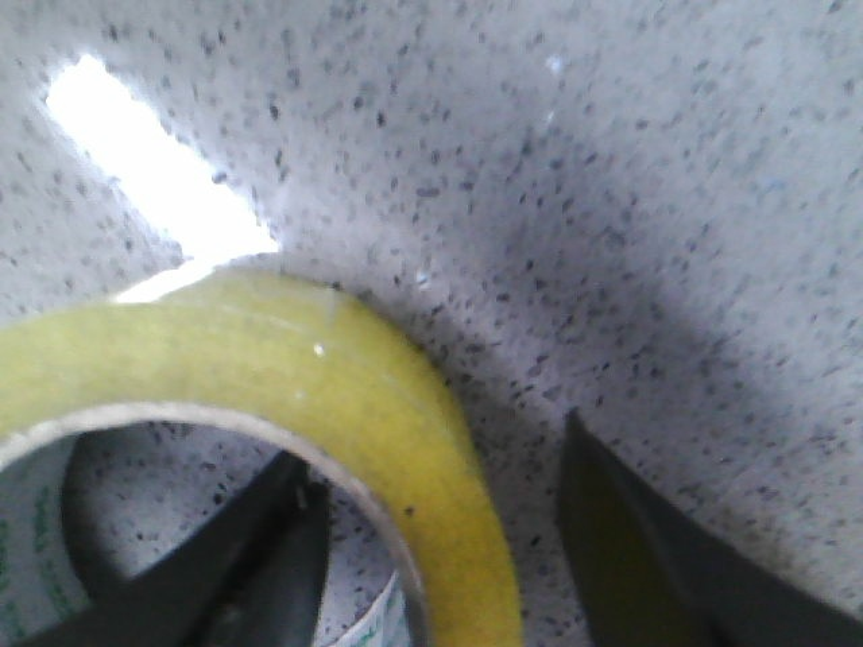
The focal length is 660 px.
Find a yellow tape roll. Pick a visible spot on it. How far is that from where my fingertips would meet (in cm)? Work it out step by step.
Where the fingertips would meet: at (444, 489), depth ≈ 11.7 cm
Yellow tape roll: at (264, 356), depth ≈ 9.6 cm
Ahead = object depth - fingertip depth = 9.6 - 11.7 = -2.1 cm
Right of the fingertips ≈ -2.7 cm
Down from the fingertips ≈ -2.5 cm
Straight-line distance = √(ahead² + right² + down²) = √((-2.1)² + (-2.7)² + (-2.5)²) = 4.2 cm
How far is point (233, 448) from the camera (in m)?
0.148
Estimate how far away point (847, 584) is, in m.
0.163
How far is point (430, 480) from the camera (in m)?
0.101
